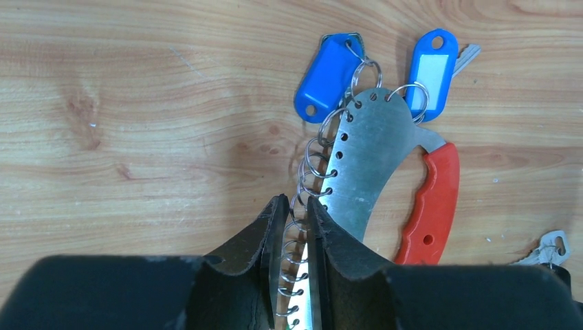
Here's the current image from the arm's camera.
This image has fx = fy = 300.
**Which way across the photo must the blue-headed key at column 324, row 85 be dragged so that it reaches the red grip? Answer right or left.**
right

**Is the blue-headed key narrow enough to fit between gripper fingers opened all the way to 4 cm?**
yes

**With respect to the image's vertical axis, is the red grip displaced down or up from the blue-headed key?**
down

